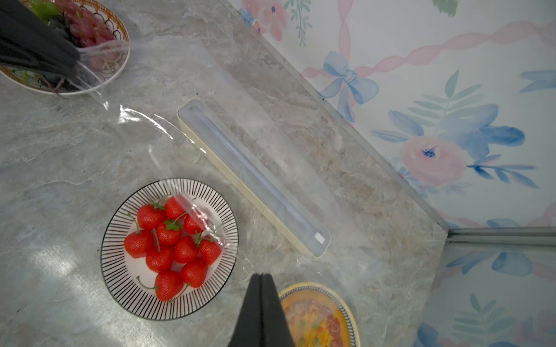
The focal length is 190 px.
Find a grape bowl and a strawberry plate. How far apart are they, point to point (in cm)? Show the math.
Grape bowl: pixel (82, 20), depth ≈ 34.4 cm
Strawberry plate: pixel (122, 268), depth ≈ 30.0 cm
Offset across the image ≈ 40.3 cm
Depth offset = 34.4 - 30.0 = 4.4 cm
Straight-line distance = sqrt(offset across the image^2 + depth offset^2) = sqrt(40.3^2 + 4.4^2) = 40.5 cm
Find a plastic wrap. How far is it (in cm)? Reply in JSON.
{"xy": [170, 68], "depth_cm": 42.5}
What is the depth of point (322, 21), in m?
0.425
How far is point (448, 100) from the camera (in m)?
0.379
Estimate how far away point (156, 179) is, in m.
0.363
